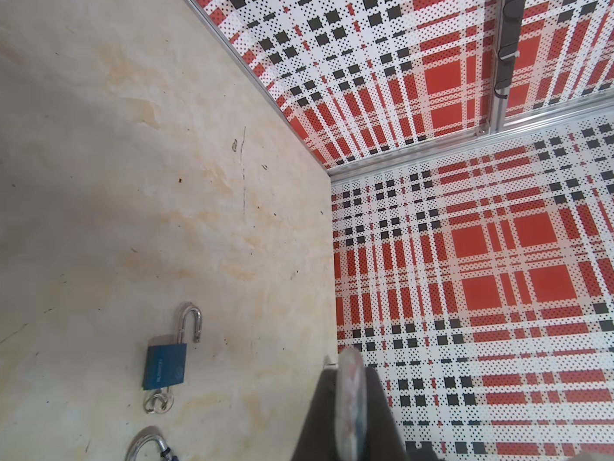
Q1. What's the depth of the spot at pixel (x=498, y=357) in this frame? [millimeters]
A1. around 574 mm

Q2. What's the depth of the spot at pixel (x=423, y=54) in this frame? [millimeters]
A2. around 536 mm

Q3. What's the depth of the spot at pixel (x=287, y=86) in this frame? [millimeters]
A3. around 635 mm

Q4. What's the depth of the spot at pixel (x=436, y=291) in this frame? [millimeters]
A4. around 668 mm

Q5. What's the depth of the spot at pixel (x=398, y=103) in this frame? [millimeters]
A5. around 650 mm

